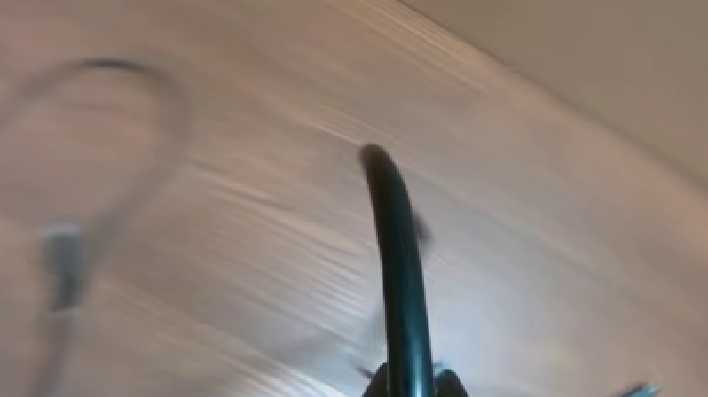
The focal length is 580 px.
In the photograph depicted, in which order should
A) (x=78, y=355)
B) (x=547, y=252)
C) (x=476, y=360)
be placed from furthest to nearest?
(x=547, y=252) → (x=476, y=360) → (x=78, y=355)

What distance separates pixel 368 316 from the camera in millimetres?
523

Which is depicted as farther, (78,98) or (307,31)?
(307,31)

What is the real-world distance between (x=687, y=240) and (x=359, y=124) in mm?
386

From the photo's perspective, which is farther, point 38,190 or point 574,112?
point 574,112

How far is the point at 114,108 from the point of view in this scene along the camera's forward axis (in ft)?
1.760

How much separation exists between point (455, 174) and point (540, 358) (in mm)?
198

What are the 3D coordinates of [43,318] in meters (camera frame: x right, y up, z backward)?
(-0.240, -0.093, -0.482)

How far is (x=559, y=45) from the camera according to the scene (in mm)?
554

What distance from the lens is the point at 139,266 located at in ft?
1.654

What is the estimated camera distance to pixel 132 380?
0.480 metres

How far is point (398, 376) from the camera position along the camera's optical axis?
0.080m

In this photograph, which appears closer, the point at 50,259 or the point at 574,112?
the point at 50,259

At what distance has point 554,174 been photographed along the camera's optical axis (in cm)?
59.6

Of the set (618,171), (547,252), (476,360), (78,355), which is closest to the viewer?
(78,355)

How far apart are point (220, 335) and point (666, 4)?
0.466m

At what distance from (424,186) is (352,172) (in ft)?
0.239

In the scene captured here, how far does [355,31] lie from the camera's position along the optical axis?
600mm

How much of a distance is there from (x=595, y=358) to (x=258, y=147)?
1.266 ft

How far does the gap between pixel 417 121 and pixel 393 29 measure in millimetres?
107

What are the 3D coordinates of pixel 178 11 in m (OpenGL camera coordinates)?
(-0.165, 0.180, -0.572)

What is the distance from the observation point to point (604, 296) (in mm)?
567

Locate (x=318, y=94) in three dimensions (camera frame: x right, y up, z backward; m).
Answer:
(-0.033, 0.102, -0.574)
